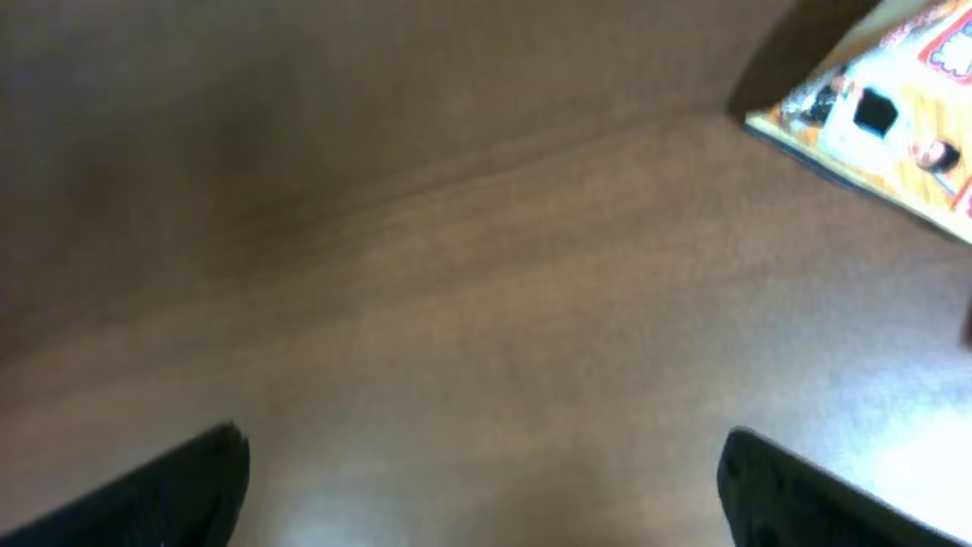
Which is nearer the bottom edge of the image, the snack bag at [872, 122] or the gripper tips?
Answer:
the gripper tips
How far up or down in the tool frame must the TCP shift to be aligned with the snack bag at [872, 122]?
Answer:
up: 3.5 centimeters
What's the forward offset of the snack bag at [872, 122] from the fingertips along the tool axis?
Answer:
20.1 centimeters
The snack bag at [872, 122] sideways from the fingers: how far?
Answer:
right: 20.9 centimeters
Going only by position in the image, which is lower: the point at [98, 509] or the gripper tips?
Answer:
the point at [98, 509]
